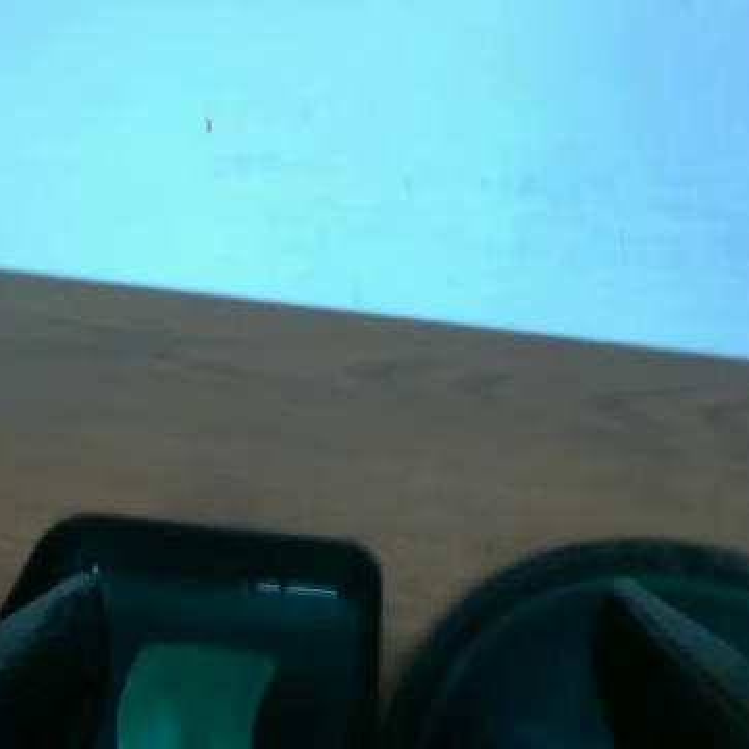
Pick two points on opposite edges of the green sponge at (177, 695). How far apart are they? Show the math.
Physical size ≈ 6.4 cm
Opposite edges: (121, 695), (261, 695)
Size in pixels = 261 − 121 = 140 px
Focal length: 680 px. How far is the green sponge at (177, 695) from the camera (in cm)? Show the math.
Depth = focal length × physical size ÷ size in pixels = 680 × 6.4 ÷ 140 = 31.1 cm
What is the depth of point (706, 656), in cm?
7.1
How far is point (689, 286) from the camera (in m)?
0.615
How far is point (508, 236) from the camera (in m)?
0.607
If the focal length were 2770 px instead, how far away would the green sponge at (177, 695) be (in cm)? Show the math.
Depth = focal length × physical size ÷ size in pixels = 2770 × 6.4 ÷ 140 = 126.6 cm
